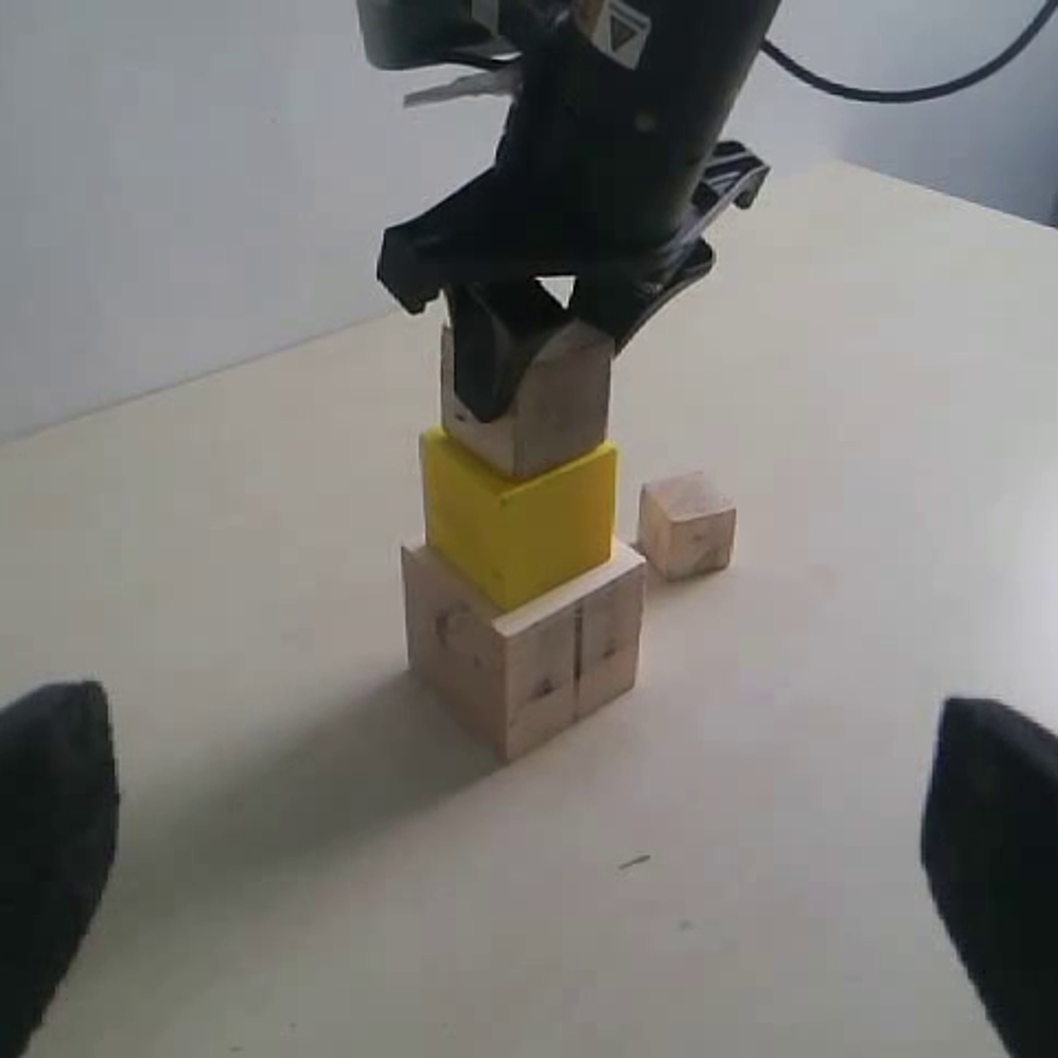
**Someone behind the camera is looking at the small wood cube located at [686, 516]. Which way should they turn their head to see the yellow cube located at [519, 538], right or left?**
left

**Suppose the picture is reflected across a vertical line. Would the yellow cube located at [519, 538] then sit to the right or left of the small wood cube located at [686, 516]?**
right

